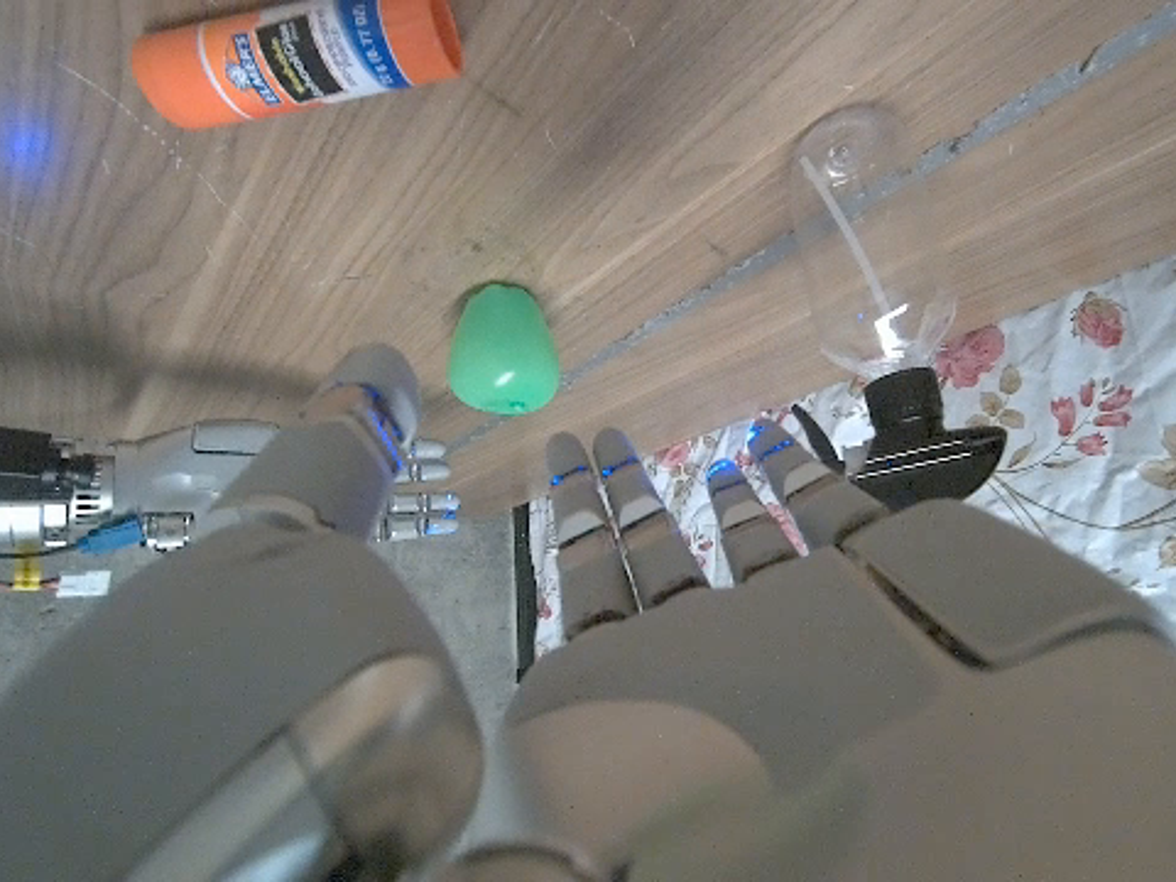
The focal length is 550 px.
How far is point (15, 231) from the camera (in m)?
0.265
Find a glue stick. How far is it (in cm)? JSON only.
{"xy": [280, 60], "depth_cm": 18.3}
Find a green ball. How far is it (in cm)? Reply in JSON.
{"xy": [503, 368], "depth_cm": 32.7}
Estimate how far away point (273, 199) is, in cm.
26.6
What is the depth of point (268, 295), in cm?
33.4
